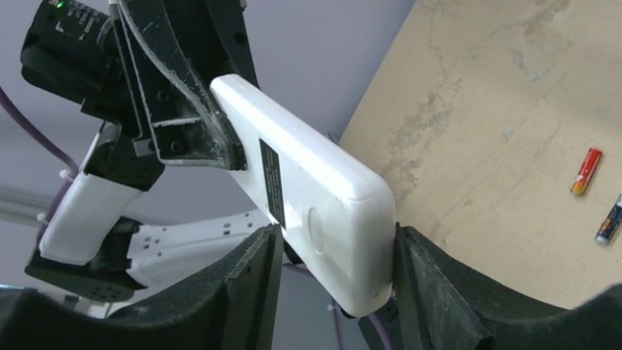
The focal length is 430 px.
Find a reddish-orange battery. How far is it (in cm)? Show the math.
Position in the image: (594, 153)
Endpoints: (575, 194), (597, 149)
Size in the image = sqrt((597 - 575)**2 + (194 - 149)**2) = 50 px
Actual size ~ 4.3 cm
Distance = focal length * actual size / size in the image = 430 * 4.3 / 50 = 37.0 cm
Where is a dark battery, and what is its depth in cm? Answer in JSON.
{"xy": [612, 220], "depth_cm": 34.3}
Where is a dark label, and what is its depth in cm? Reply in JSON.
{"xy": [268, 155], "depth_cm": 17.0}
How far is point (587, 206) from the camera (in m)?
0.371
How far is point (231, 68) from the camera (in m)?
0.233
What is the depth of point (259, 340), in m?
0.107
